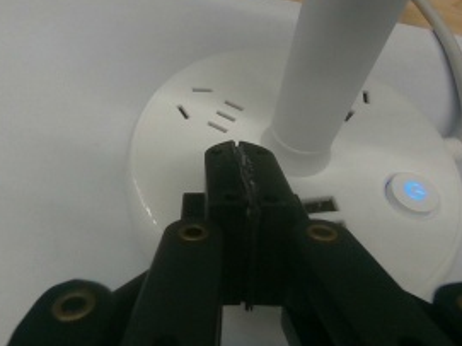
Tell me if the round button would slide into a 0.03 meters opening without touching the sides.
a) Yes
b) No
=> a
depth of the round button
a) 0.120 meters
b) 0.185 meters
c) 0.444 meters
d) 0.287 meters
=> a
